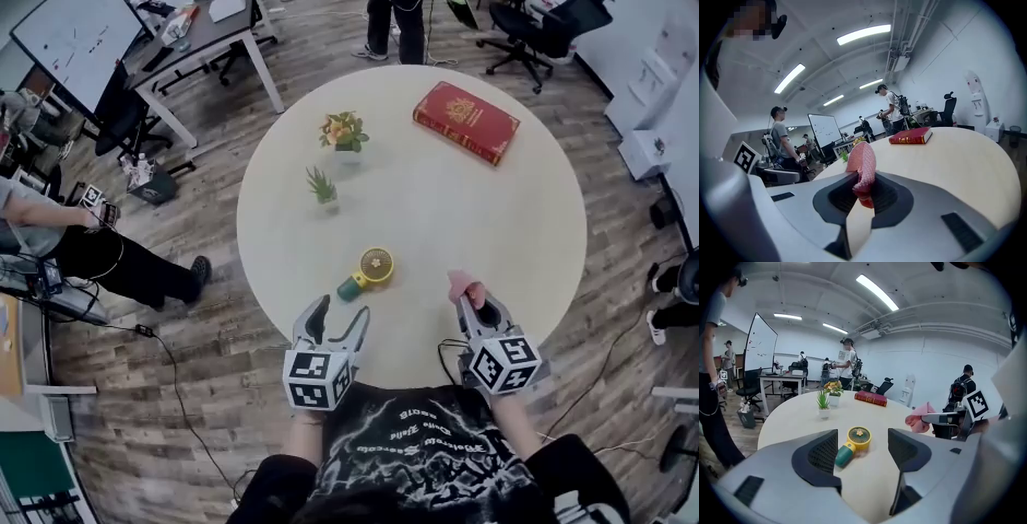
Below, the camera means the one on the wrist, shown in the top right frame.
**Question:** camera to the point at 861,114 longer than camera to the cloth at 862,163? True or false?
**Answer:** true

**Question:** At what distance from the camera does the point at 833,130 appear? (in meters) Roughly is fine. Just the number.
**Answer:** 2.57

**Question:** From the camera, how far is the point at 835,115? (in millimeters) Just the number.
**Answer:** 4943

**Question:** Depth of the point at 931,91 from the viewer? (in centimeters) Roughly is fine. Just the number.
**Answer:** 216

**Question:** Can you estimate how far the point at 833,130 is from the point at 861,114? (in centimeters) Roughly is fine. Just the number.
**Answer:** 270

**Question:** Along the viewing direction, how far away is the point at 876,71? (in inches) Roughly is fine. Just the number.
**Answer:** 136

